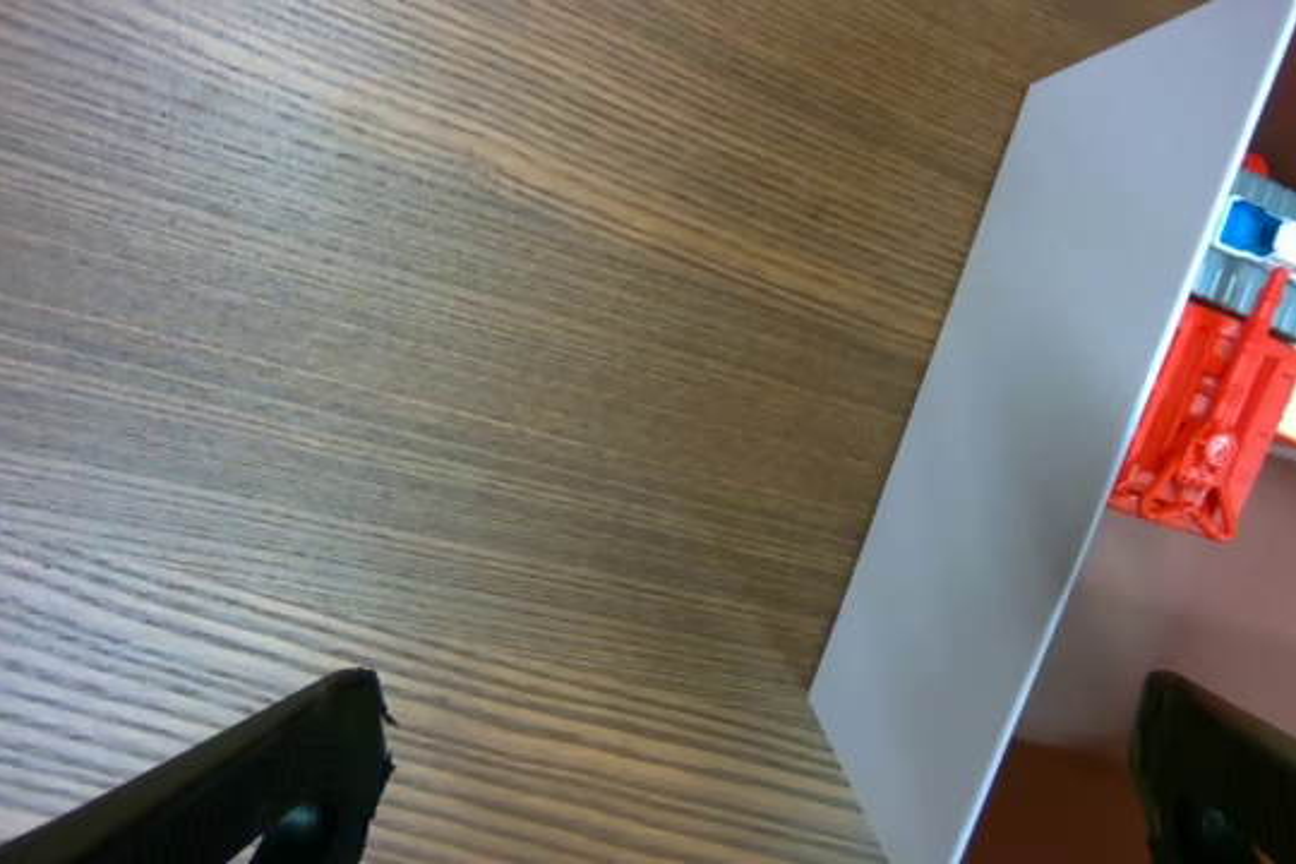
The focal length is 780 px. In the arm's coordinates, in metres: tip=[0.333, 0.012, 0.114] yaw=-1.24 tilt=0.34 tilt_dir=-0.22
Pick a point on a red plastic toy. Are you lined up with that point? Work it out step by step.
Red plastic toy: pixel (1227, 380)
Where the gripper would land: (677, 477)
Offset right in the picture ≈ 0.111 m
Offset up in the picture ≈ 0.035 m
Picture right, in the arm's axes = (cos(yaw), sin(yaw)) = (cos(-1.24), sin(-1.24)) = (0.325, -0.946)
Picture up, in the arm's axes = (-sin(yaw), cos(yaw)) = (0.946, 0.325)
Move = offset right × picture right + offset up × picture up = 0.111 × (0.325, -0.946) + 0.035 × (0.946, 0.325) = (0.069, -0.094) m
New position = tip + move = (0.333, 0.012) + (0.069, -0.094) = (0.402, -0.082) m
Length of the move = √(0.069² + (-0.094)²) = 0.117 m
Lined up (within 0.02 m)? 0.117 ≥ 0.02, so no
